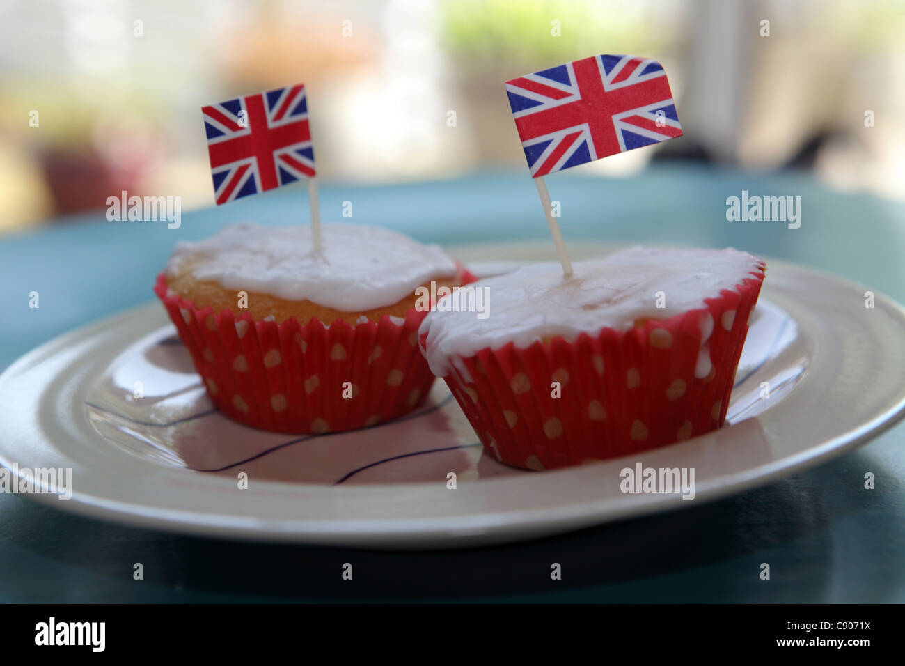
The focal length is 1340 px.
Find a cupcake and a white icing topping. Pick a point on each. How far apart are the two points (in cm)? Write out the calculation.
Cupcake: pixel (598, 353), depth ≈ 25.5 cm
White icing topping: pixel (587, 301), depth ≈ 26.3 cm
Difference in the image plane ≈ 1.0 cm
Depth difference = 26.3 - 25.5 = 0.8 cm
Distance = √(difference in the image plane² + depth difference²) = √(1.0² + 0.8²) = 1.3 cm
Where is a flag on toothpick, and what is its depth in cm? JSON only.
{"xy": [589, 117], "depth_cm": 27.4}
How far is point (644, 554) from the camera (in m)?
0.232
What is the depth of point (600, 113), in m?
0.274
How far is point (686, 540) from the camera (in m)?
0.235
